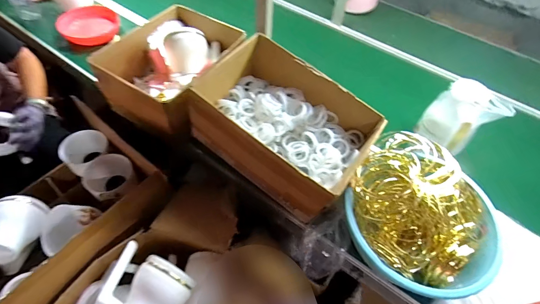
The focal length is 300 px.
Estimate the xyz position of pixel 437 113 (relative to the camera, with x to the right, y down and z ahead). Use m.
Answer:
(0.509, -0.116, 0.917)

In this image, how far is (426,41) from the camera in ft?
4.79

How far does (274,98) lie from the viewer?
2.908 ft

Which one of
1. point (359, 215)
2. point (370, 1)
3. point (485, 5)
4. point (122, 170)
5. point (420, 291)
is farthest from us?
point (485, 5)

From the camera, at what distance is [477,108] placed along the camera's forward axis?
2.621 ft

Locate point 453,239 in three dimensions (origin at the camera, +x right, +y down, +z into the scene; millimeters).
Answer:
(433, 206, 714)

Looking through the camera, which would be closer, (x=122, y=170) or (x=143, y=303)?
(x=143, y=303)

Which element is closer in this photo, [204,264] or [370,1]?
[204,264]

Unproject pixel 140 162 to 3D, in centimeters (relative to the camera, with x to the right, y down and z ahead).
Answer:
(-37.4, 3.0, 87.5)

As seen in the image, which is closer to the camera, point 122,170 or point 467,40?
point 122,170

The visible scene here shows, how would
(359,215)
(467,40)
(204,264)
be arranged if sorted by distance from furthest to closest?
(467,40) → (204,264) → (359,215)

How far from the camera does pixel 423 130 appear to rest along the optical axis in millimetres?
990

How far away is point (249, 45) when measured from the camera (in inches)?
33.70

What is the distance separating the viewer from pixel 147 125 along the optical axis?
961 mm

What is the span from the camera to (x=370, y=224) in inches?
27.98

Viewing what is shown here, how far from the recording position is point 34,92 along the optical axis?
1056 millimetres

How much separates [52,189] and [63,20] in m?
0.71

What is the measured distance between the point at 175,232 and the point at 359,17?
54.32 inches

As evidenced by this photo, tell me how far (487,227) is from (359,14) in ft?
3.91

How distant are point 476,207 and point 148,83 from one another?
1023mm

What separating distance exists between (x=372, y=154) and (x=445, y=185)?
193 mm

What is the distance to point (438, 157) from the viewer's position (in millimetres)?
779

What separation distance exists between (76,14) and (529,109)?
1842 millimetres
